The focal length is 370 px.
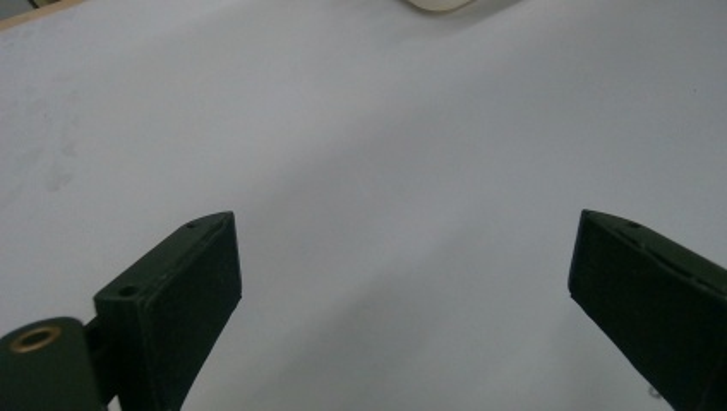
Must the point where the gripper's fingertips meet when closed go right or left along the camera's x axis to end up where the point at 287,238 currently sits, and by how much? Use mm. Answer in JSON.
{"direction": "left", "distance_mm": 43}

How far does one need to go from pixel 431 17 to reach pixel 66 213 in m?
0.236

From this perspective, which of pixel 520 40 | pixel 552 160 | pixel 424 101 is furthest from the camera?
pixel 520 40

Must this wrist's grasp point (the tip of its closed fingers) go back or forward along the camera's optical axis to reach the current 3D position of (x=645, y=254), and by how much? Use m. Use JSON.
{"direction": "back", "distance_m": 0.040}

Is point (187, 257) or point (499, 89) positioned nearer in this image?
point (187, 257)

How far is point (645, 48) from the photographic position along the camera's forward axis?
21.4 cm

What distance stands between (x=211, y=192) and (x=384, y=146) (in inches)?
3.41

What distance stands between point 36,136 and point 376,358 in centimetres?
22.3

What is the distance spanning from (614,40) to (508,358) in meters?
0.203

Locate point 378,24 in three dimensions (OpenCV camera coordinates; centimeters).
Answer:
(0.9, -11.9, 24.4)

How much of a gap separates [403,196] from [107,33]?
249 millimetres

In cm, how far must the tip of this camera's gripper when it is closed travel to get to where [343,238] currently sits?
4.9

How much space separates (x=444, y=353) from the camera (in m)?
0.131

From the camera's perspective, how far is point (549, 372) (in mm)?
125

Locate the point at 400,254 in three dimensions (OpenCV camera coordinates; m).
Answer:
(0.015, 0.020, 0.153)

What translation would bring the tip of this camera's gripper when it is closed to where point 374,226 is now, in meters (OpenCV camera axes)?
(-0.005, 0.002, 0.048)

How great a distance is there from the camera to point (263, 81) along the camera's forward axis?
0.722 ft

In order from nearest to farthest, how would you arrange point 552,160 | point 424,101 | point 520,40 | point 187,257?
point 187,257, point 552,160, point 424,101, point 520,40

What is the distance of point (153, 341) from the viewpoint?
2.40 inches

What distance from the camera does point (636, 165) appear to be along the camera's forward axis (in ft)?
0.557

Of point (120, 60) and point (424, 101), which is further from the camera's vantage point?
point (120, 60)

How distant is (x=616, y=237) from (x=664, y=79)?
17.7 centimetres

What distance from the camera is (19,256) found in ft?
0.540

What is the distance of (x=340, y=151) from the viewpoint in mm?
186

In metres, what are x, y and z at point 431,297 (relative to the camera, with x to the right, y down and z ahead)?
(0.026, 0.035, 0.142)

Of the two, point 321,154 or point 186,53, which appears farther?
point 186,53

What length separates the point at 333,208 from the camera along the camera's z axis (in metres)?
0.168
